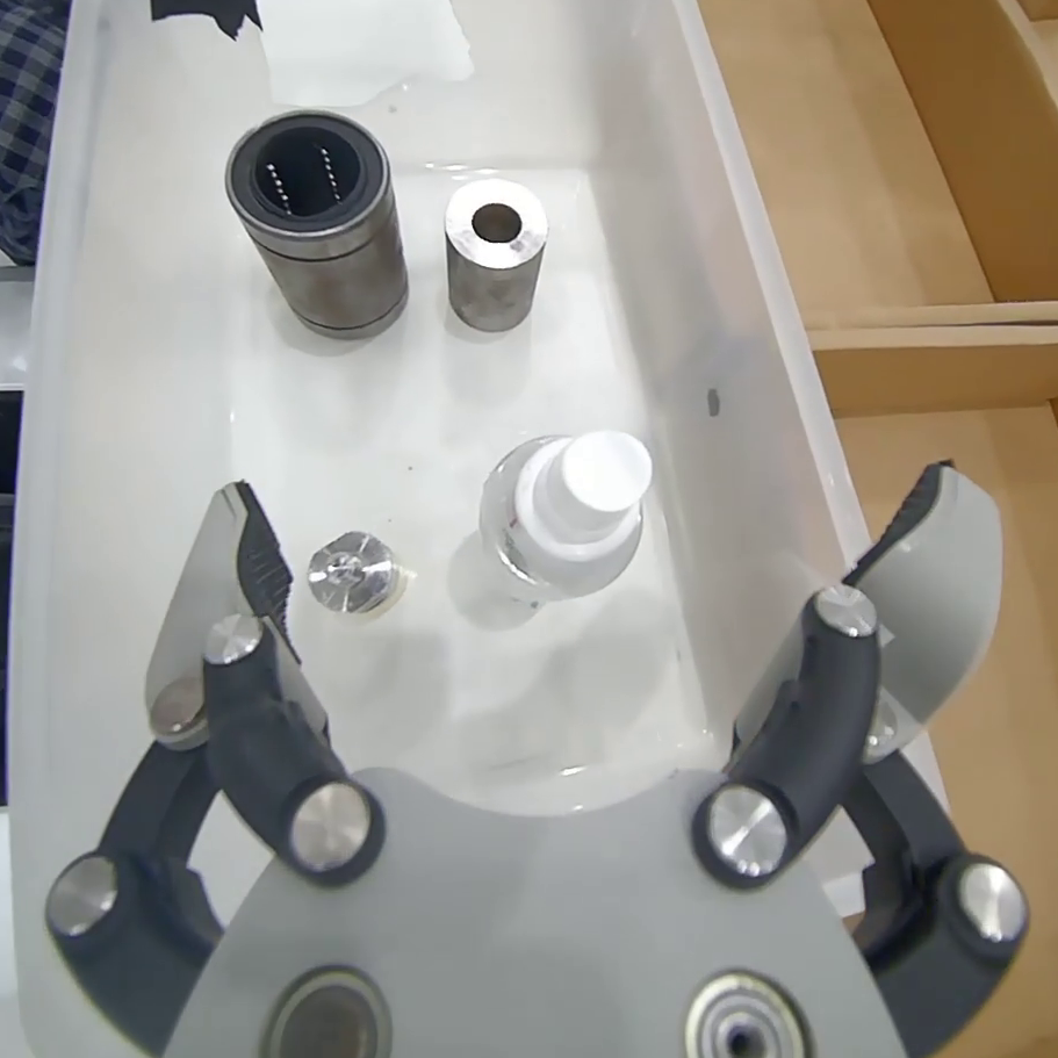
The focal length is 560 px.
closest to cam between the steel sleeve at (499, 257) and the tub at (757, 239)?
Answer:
The tub
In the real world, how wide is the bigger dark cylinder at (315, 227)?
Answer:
About 49 millimeters
